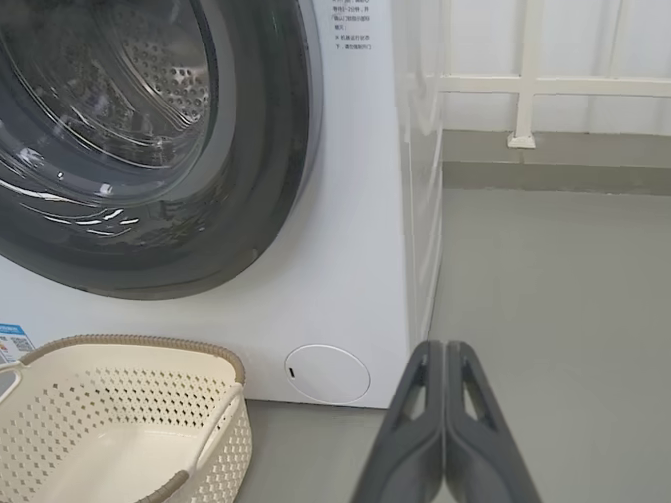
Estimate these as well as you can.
Prompt: Measure how far the spot at (403, 341) and the spot at (495, 109) are from each other. In centimeters, please. No need to be exact. Number only.
Response: 89

Prompt: I'm trying to tell which is farther from the camera, the spot at (553, 221) or the spot at (495, 109).
Response: spot at (495, 109)

Prompt: Find the distance between the spot at (376, 286) and the camera. In centimeters, please. No need to be exact. Number only.
Response: 52

Prompt: Depth reading at the spot at (490, 359) (centimeters)? No need to be exact. Number only.
Response: 69

